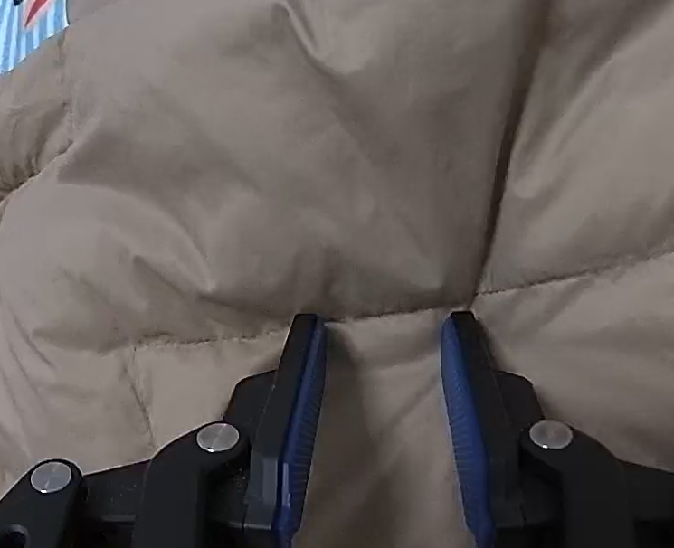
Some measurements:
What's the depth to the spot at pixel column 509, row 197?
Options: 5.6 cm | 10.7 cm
10.7 cm
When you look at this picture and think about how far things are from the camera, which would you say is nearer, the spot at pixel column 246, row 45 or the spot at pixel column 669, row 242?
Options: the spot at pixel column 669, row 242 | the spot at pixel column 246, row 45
the spot at pixel column 669, row 242
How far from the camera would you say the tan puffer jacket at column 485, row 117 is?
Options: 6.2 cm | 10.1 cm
10.1 cm
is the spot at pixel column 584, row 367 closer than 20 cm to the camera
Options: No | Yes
Yes
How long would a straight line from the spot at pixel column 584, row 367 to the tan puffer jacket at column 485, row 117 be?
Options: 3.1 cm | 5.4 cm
5.4 cm
